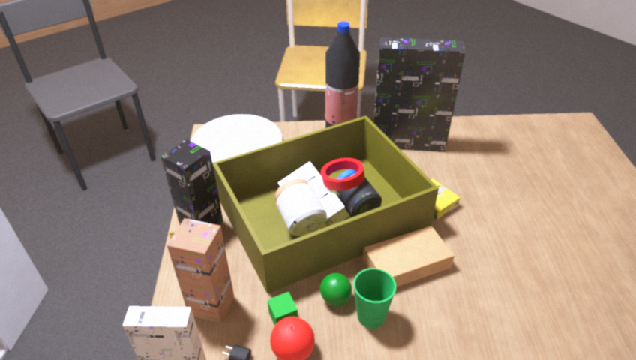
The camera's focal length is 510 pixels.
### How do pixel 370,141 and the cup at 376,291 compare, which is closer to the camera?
cup at 376,291

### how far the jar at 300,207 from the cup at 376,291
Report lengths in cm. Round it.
22

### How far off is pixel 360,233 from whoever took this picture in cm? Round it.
105

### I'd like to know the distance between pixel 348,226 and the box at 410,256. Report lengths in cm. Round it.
15

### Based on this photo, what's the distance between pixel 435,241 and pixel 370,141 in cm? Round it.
33

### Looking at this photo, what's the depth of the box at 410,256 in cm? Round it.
104

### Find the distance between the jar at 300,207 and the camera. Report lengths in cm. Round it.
103

